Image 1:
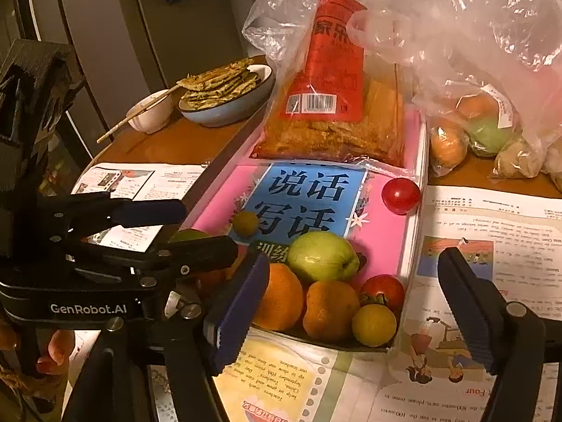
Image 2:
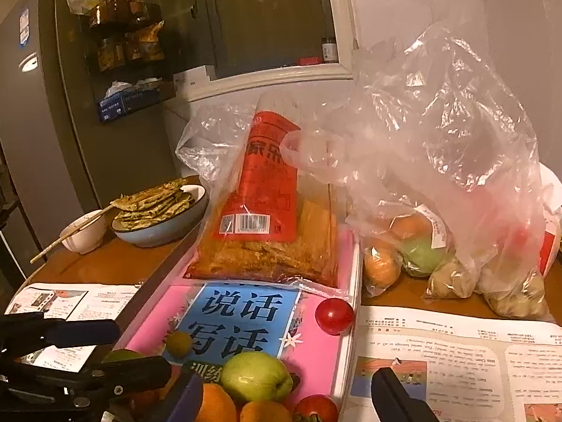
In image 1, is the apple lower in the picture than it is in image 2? No
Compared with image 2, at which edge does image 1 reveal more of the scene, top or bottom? Bottom
